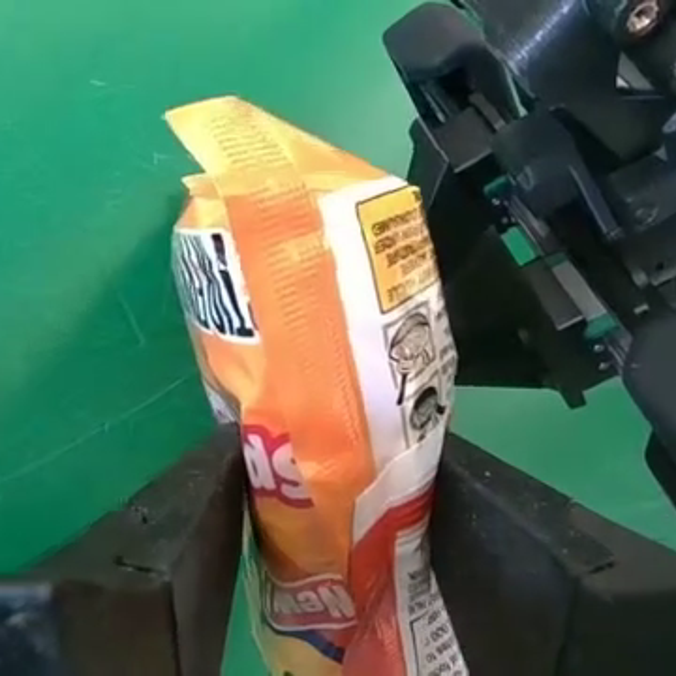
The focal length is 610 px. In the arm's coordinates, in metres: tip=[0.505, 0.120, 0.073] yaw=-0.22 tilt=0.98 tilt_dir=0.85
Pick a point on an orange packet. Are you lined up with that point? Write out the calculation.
Orange packet: pixel (308, 338)
Spot straight below the gripper: (332, 450)
Gap right in the picture ~ -0.024 m
Gap up in the picture ~ 0.006 m
Picture right, in the arm's axes = (cos(yaw), sin(yaw)) = (cos(-0.22), sin(-0.22)) = (0.976, -0.218)
Picture up, in the arm's axes = (-sin(yaw), cos(yaw)) = (0.218, 0.976)
Move = gap right * picture right + gap up * picture up = -0.024 * (0.976, -0.218) + 0.006 * (0.218, 0.976) = (-0.022, 0.011) m
Target = tip + move = (0.505, 0.120) + (-0.022, 0.011) = (0.483, 0.131) m
Length of the move = sqrt((-0.022)**2 + 0.011**2) = 0.025 m
Lined up (within 0.02 m)? 0.025 >= 0.02, so no
